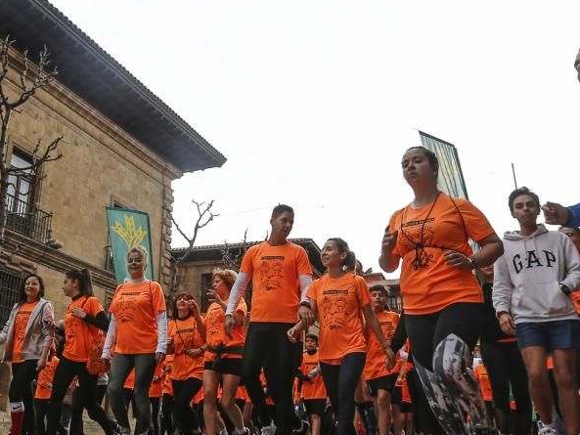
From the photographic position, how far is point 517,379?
19.6ft

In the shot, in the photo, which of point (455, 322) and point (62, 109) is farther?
point (62, 109)

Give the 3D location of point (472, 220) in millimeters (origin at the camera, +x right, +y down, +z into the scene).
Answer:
(1188, 19, 3916)

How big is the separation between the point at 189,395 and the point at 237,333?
4.50ft

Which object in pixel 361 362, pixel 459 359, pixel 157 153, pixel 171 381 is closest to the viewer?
pixel 459 359

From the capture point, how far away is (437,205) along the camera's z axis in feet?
13.3

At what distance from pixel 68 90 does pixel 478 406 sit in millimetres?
19924

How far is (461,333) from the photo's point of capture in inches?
140

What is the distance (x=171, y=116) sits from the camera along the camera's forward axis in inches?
950

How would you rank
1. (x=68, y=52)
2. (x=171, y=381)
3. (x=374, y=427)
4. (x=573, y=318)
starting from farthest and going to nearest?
1. (x=68, y=52)
2. (x=171, y=381)
3. (x=374, y=427)
4. (x=573, y=318)

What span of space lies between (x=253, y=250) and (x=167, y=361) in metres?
5.30

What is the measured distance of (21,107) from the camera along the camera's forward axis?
19247 millimetres

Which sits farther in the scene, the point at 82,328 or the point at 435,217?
the point at 82,328

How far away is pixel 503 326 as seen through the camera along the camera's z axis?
180 inches

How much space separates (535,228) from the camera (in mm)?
5124

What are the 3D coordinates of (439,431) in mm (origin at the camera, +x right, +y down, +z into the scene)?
(2113, 3024, 8492)

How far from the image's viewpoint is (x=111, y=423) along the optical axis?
317 inches

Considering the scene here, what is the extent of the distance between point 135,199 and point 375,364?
18.1m

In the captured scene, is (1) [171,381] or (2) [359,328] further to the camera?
(1) [171,381]

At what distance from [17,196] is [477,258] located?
17.8 m

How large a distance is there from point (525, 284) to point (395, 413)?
5.22 meters

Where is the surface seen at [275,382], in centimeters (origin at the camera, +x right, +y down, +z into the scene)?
(-13, 151, 559)

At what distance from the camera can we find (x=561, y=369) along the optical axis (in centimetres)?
454
